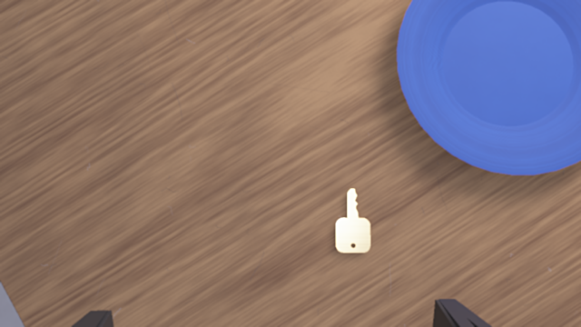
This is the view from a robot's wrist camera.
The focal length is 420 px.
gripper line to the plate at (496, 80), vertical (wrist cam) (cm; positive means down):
-4
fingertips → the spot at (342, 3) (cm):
29
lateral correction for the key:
right
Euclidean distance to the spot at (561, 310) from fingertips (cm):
30
